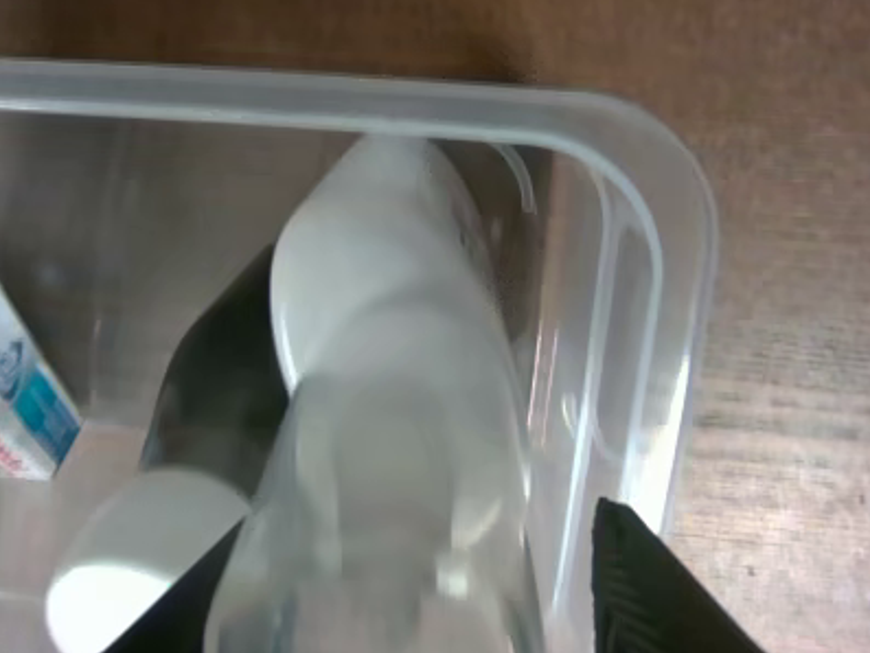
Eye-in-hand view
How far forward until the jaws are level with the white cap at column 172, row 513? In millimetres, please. Approx. 13 millimetres
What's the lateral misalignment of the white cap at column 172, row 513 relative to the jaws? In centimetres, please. Left 3.6 centimetres
